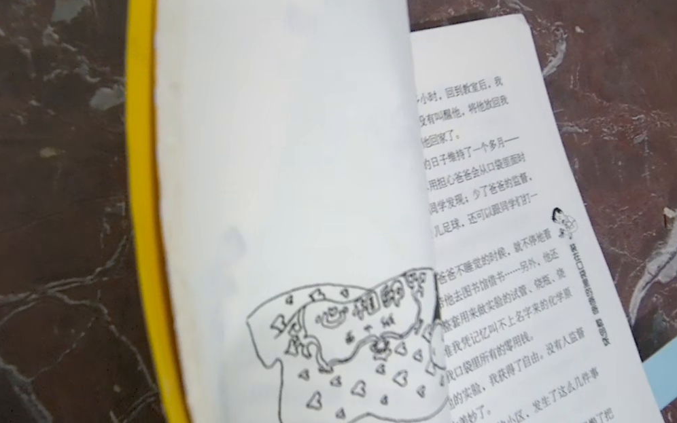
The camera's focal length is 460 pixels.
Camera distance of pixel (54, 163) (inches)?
5.0 in
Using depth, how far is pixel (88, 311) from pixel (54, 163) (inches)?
1.8 in
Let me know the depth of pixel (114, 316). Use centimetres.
12.8 cm
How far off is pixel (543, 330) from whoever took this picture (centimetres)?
19.7 cm
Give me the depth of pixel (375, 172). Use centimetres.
11.4 cm
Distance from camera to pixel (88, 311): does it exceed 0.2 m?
nope
